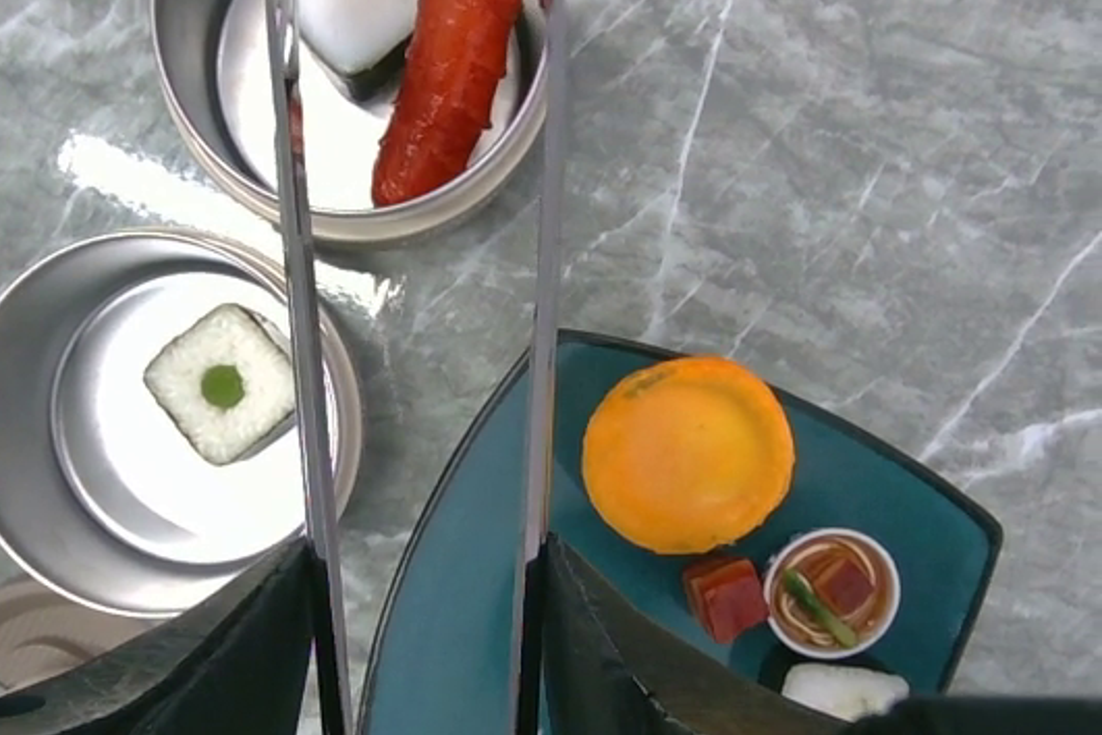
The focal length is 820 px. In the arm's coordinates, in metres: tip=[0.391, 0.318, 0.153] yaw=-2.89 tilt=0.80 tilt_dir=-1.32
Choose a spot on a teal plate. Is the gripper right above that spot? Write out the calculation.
Teal plate: pixel (434, 688)
Spot straight below the gripper: (443, 485)
Error right in the picture ~ -0.002 m
Error up in the picture ~ -0.070 m
Picture right, in the arm's axes = (cos(yaw), sin(yaw)) = (cos(-2.89), sin(-2.89)) = (-0.969, -0.249)
Picture up, in the arm's axes = (-sin(yaw), cos(yaw)) = (0.249, -0.969)
Move = error right * picture right + error up * picture up = -0.002 * (-0.969, -0.249) + (-0.070) * (0.249, -0.969) = (-0.015, 0.068) m
Goal = tip + move = (0.391, 0.318) + (-0.015, 0.068) = (0.376, 0.386) m
Distance to move = sqrt((-0.015)**2 + 0.068**2) = 0.070 m
Lined up (within 0.02 m)? 0.070 >= 0.02, so no
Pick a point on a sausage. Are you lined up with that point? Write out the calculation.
Sausage: pixel (467, 13)
Spot straight below the gripper: (443, 485)
Error right in the picture ~ 0.008 m
Error up in the picture ~ 0.133 m
Picture right, in the arm's axes = (cos(yaw), sin(yaw)) = (cos(-2.89), sin(-2.89)) = (-0.969, -0.249)
Picture up, in the arm's axes = (-sin(yaw), cos(yaw)) = (0.249, -0.969)
Move = error right * picture right + error up * picture up = 0.008 * (-0.969, -0.249) + 0.133 * (0.249, -0.969) = (0.025, -0.131) m
Goal = tip + move = (0.391, 0.318) + (0.025, -0.131) = (0.416, 0.187) m
Distance to move = sqrt(0.025**2 + (-0.131)**2) = 0.133 m
Lined up (within 0.02 m)? 0.133 >= 0.02, so no
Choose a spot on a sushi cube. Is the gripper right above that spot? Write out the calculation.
Sushi cube: pixel (223, 378)
Spot straight below the gripper: (443, 485)
Error right in the picture ~ -0.068 m
Error up in the picture ~ 0.034 m
Picture right, in the arm's axes = (cos(yaw), sin(yaw)) = (cos(-2.89), sin(-2.89)) = (-0.969, -0.249)
Picture up, in the arm's axes = (-sin(yaw), cos(yaw)) = (0.249, -0.969)
Move = error right * picture right + error up * picture up = -0.068 * (-0.969, -0.249) + 0.034 * (0.249, -0.969) = (0.074, -0.016) m
Goal = tip + move = (0.391, 0.318) + (0.074, -0.016) = (0.465, 0.302) m
Distance to move = sqrt(0.074**2 + (-0.016)**2) = 0.076 m
Lined up (within 0.02 m)? 0.076 >= 0.02, so no
